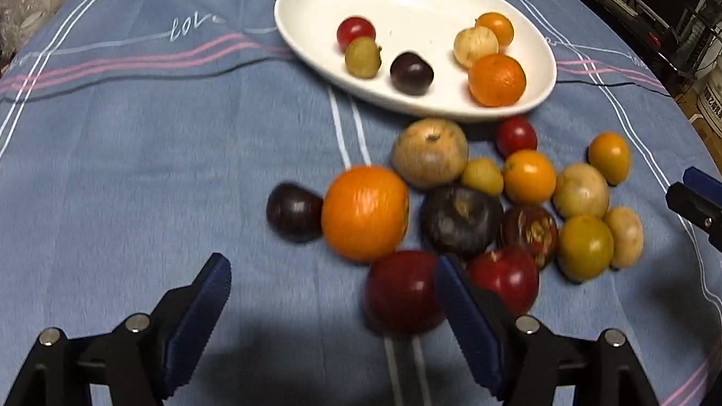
Prompt: In standard image pixel coordinates, would the check x(the small orange fruit at pixel (365,208)) < x(the red cherry tomato at pixel (516,135)) pass?
Response: yes

Prompt: Suppose the red cherry tomato at pixel (516,135) gets packed so it sits right over the small orange fruit at pixel (365,208). In the photo, does the red cherry tomato at pixel (516,135) move left or right?
Response: left

Prompt: If y counts upward from the bottom of the image, does min(y of the red cherry tomato at pixel (516,135), y of the small orange fruit at pixel (365,208)) equal the y of the red cherry tomato at pixel (516,135)?
Response: no

